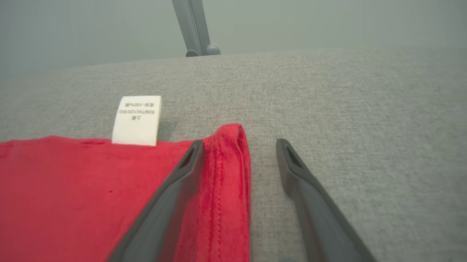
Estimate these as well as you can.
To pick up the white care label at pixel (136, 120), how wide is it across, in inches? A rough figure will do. Approximately 1 in.
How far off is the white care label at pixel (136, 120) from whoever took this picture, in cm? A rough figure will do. Depth: 11 cm.
